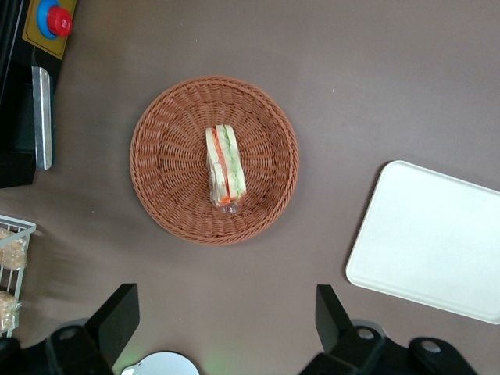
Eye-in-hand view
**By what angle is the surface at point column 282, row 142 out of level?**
approx. 59°

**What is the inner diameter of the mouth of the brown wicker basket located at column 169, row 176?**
approx. 27 cm

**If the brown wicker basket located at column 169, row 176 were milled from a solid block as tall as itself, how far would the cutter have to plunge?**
approx. 4 cm

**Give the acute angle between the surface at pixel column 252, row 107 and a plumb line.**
approx. 34°

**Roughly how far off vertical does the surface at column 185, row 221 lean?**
approx. 47°

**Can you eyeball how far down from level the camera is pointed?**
approx. 82°

